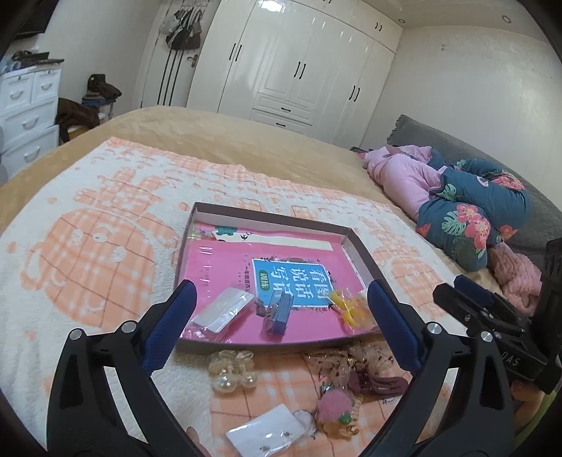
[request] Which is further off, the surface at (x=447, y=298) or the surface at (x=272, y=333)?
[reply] The surface at (x=272, y=333).
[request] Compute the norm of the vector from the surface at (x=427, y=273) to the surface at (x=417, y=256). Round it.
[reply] 3 inches.
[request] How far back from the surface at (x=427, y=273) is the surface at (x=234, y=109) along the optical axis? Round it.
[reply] 73 inches.
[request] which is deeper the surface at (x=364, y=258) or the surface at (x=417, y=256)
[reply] The surface at (x=417, y=256).
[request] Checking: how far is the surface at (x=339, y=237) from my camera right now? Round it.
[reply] 17 inches.
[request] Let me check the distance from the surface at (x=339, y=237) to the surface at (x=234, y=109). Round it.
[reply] 95 inches.
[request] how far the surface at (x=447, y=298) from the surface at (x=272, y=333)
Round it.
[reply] 7 inches.
